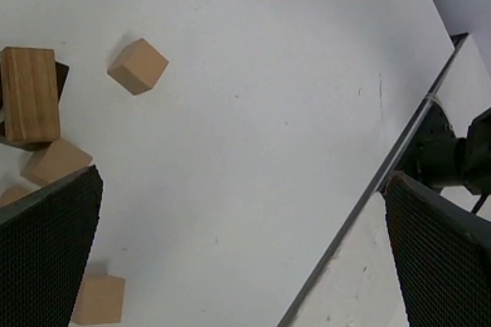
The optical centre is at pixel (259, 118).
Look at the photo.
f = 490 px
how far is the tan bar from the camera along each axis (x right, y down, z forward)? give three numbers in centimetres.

-14.4, -1.6, 30.7

